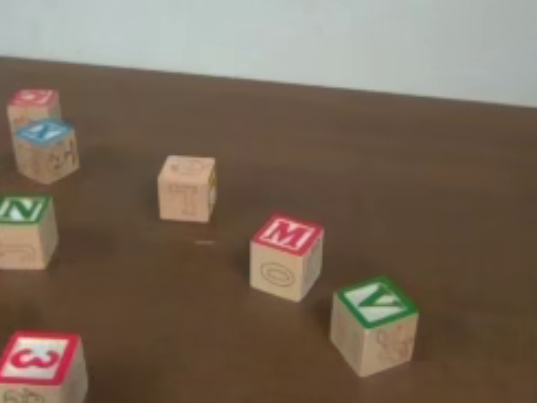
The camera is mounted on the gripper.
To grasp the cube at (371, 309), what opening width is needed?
about 4 cm

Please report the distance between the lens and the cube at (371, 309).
about 33 cm

